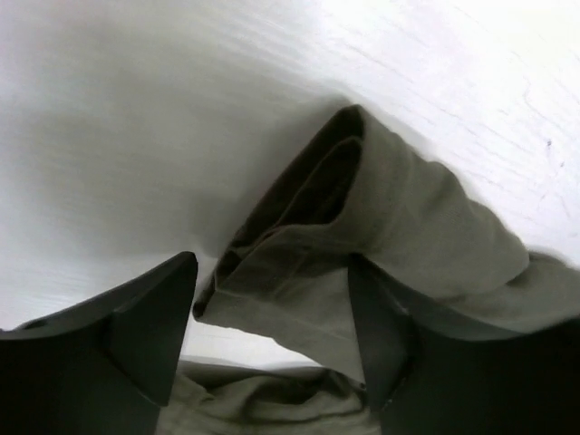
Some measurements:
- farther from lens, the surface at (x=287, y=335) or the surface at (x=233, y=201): the surface at (x=287, y=335)
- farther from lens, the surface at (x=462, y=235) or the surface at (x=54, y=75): the surface at (x=462, y=235)
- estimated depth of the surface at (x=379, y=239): 136 mm
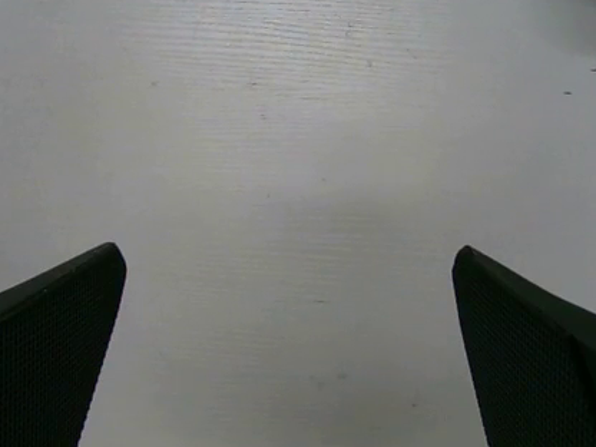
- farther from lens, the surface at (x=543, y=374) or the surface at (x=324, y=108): the surface at (x=324, y=108)
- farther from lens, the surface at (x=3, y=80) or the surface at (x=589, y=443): the surface at (x=3, y=80)
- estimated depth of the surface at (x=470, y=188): 359 mm
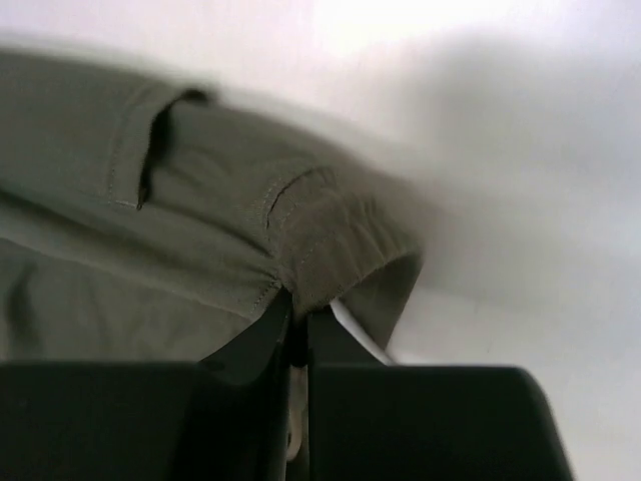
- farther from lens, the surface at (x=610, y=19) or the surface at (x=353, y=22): the surface at (x=353, y=22)
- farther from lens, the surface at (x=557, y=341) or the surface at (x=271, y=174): the surface at (x=557, y=341)
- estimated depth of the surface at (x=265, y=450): 64 mm
